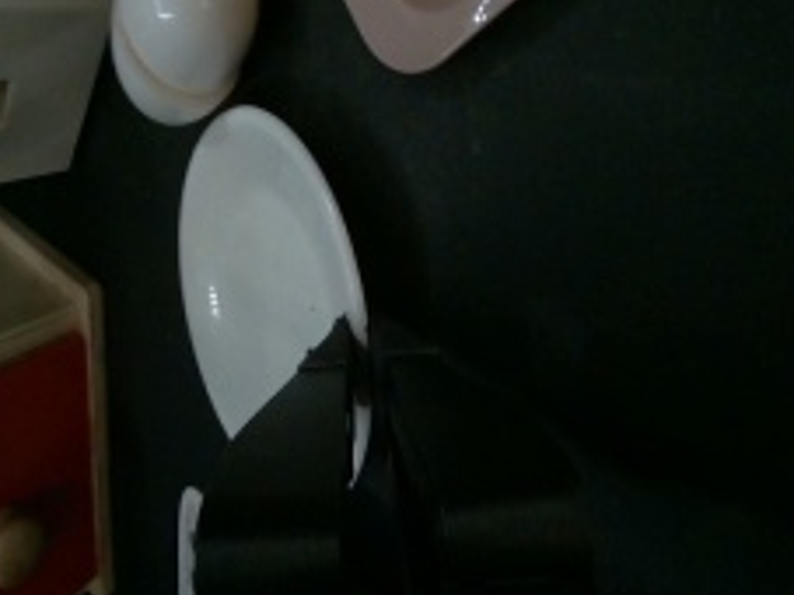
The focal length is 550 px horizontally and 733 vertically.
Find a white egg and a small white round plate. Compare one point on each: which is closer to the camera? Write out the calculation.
White egg: pixel (187, 5), depth: about 14.0 cm
Small white round plate: pixel (267, 257), depth: about 17.1 cm
Depths: 14.0 < 17.1
Answer: white egg
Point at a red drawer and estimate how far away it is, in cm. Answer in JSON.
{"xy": [19, 435], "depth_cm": 23.5}
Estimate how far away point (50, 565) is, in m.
0.263
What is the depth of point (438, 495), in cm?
7.3
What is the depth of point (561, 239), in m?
0.125
